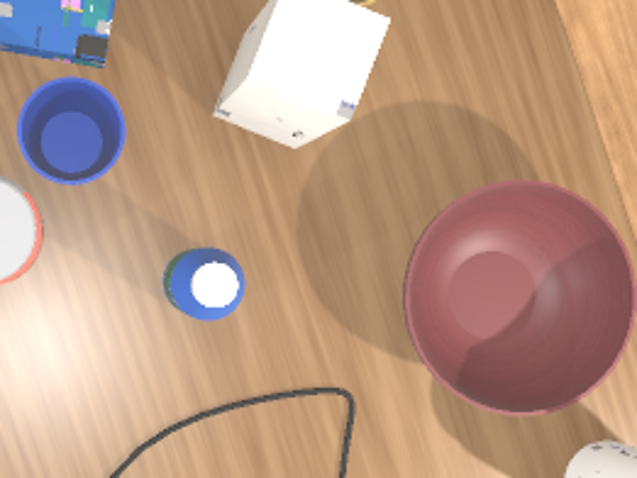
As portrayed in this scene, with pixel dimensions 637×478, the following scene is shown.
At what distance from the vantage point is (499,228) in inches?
39.11

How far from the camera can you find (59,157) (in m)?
0.935

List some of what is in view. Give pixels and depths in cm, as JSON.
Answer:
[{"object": "bottle", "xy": [203, 284], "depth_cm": 82.6}]

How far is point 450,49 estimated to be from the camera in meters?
1.000

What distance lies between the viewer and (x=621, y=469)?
0.931m

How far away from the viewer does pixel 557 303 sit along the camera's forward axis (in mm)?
1003
